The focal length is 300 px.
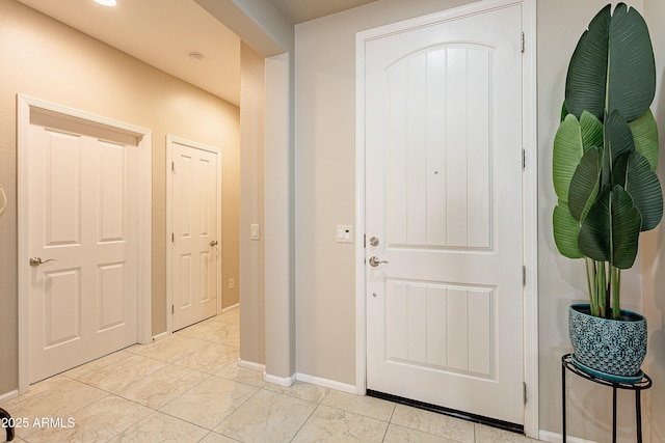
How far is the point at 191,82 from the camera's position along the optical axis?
322 cm

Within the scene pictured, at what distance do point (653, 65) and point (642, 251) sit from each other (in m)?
0.81

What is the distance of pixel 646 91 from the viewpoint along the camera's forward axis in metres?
1.12

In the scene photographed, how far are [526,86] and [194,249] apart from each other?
3308mm

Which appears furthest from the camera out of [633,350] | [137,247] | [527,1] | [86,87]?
[137,247]

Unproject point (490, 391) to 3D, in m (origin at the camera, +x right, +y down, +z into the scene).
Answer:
(0.89, 0.96, 1.67)

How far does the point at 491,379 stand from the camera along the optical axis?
5.49ft

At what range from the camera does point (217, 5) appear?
5.27 ft

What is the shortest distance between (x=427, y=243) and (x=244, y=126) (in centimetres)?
166

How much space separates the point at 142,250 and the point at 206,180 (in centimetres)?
108

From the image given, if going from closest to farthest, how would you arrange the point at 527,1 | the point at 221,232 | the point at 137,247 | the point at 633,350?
1. the point at 633,350
2. the point at 527,1
3. the point at 137,247
4. the point at 221,232

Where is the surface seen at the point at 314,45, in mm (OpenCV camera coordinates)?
(-127, -1239, 2086)

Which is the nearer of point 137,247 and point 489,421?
point 489,421

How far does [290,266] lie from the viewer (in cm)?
211

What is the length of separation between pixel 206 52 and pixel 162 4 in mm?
607

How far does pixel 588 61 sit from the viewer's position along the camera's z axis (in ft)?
4.09

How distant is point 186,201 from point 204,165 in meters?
0.50

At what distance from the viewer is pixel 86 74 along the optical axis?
7.80 feet

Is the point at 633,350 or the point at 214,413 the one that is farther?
the point at 214,413

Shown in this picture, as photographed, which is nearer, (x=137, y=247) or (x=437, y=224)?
(x=437, y=224)

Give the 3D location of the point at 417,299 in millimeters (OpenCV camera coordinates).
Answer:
(521, 479, 1829)

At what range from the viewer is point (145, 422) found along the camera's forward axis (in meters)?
1.71

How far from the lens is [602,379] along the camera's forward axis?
3.83 ft
